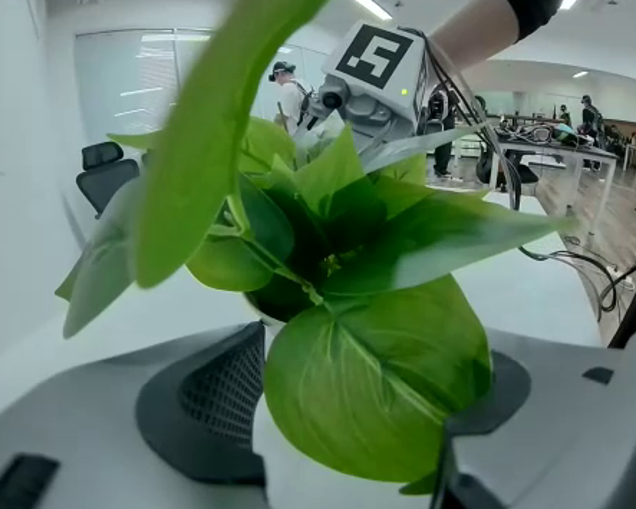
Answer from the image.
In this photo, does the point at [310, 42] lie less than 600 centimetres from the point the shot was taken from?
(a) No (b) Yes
(b)
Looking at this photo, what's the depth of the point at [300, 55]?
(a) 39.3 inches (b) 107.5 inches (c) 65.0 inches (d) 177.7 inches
(b)
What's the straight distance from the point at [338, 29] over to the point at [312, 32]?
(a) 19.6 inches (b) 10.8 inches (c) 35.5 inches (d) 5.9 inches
(c)
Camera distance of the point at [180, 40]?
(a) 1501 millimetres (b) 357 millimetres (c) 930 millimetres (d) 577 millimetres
(a)
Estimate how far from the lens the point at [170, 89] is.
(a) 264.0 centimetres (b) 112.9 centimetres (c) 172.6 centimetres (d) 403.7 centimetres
(c)
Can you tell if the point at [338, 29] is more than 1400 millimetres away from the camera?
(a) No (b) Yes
(b)
